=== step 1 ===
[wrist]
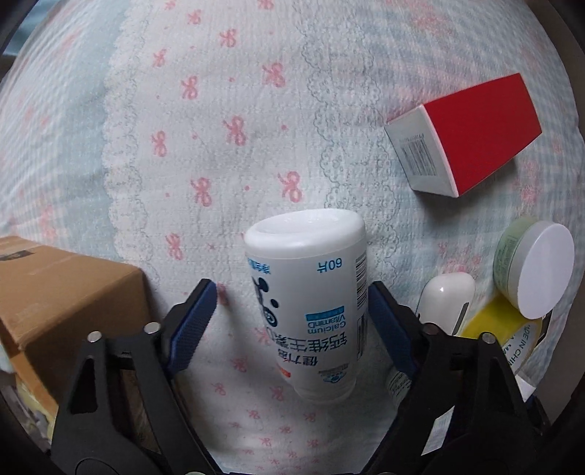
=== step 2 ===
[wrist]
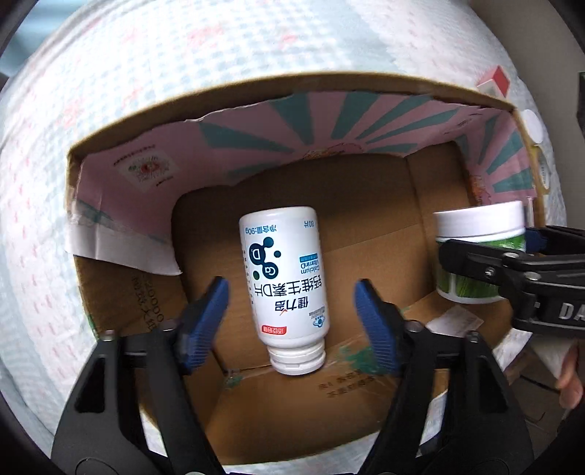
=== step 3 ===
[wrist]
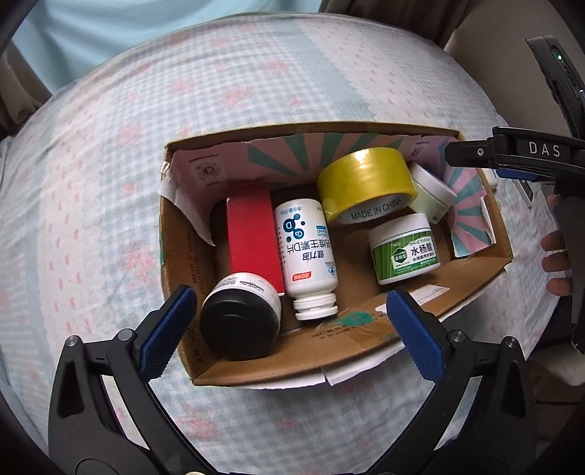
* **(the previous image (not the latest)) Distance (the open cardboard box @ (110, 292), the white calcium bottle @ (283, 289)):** 9.1 cm.
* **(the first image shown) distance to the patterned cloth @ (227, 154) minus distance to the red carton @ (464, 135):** 4.0 cm.
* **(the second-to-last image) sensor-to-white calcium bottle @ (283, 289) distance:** 11.9 cm.
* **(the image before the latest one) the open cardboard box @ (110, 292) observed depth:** 7.5 cm.
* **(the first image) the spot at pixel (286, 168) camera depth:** 11.0 cm.
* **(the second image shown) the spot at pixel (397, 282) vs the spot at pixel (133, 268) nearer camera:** The spot at pixel (133, 268).
